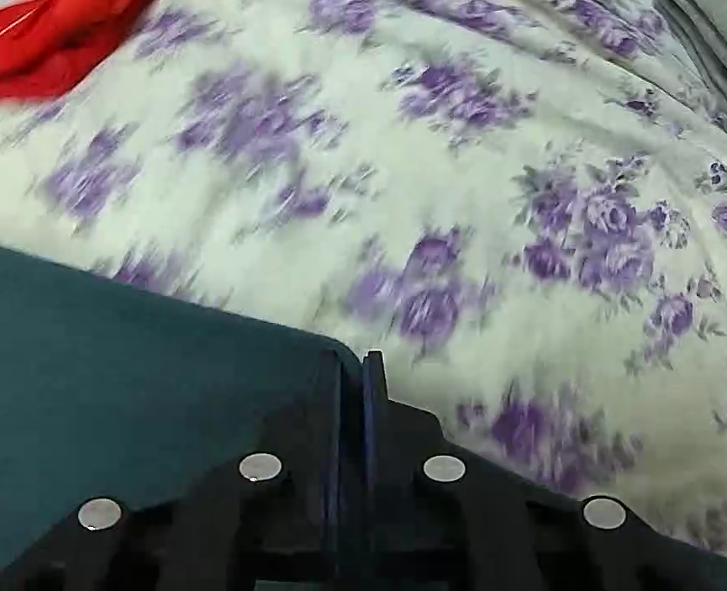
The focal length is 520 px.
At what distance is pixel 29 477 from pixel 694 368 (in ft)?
0.821

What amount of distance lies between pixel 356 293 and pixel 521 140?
10.1 centimetres

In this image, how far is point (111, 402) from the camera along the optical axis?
15.7 cm

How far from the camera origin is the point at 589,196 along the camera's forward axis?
0.672 feet

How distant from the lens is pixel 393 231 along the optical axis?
0.197 metres

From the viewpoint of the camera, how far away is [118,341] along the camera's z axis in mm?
164

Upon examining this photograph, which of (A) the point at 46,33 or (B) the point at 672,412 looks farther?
(A) the point at 46,33

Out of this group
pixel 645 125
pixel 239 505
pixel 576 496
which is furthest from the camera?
pixel 645 125

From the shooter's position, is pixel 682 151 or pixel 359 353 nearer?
pixel 359 353

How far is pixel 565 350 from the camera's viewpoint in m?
0.180

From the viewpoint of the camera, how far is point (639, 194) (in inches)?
8.08

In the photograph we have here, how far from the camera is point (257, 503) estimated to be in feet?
0.245

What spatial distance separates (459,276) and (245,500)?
13.4 cm

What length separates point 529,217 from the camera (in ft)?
0.657

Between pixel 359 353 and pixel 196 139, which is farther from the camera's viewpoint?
pixel 196 139

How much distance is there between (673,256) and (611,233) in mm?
32

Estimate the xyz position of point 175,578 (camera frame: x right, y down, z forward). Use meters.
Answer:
(-0.024, 0.038, 0.058)

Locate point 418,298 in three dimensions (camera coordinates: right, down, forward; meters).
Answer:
(0.020, 0.001, 0.187)

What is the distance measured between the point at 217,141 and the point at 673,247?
0.675ft

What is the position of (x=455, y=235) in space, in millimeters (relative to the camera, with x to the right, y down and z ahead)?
(35, -23, 197)

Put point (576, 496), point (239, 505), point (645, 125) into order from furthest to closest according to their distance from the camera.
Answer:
point (645, 125) → point (576, 496) → point (239, 505)

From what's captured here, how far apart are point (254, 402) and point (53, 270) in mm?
95

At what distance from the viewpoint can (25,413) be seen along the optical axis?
0.153 metres
